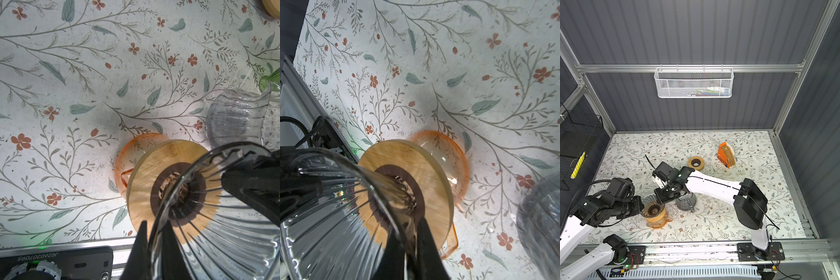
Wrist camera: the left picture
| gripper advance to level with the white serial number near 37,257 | 6 cm. |
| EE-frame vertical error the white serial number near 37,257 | Down: 13 cm. |
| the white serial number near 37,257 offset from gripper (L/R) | Left: 15 cm. |
